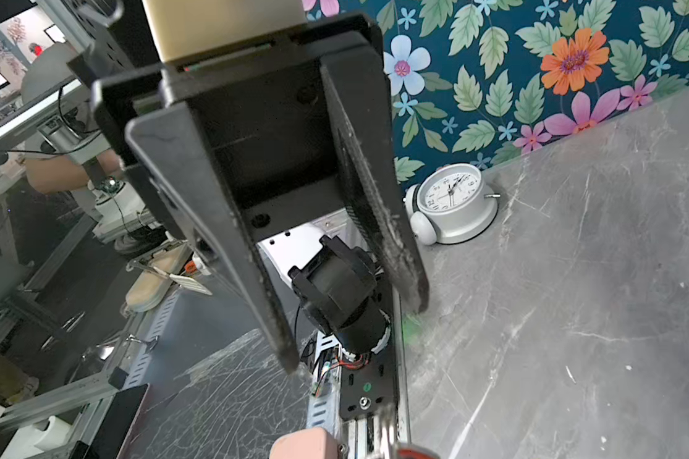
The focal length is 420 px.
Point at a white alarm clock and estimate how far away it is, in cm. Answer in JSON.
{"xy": [451, 206], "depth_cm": 59.3}
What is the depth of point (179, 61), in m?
0.141
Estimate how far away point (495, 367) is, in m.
0.446
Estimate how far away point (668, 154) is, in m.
0.543
